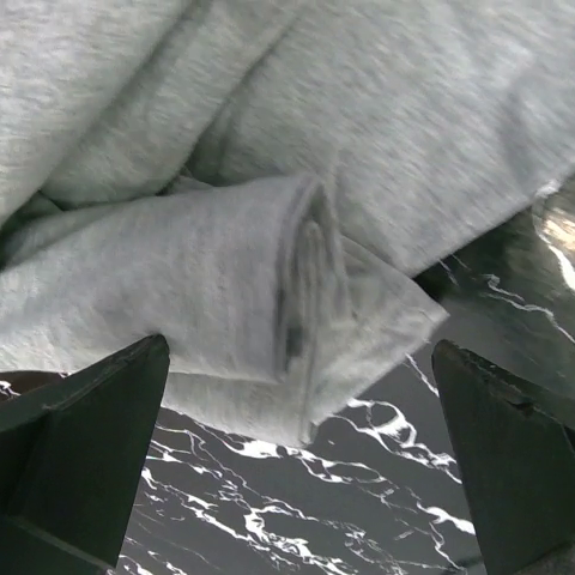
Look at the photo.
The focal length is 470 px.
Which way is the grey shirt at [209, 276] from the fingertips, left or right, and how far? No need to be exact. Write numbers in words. Three centimetres to the left
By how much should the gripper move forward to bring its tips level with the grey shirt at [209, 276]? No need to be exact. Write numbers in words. One centimetre
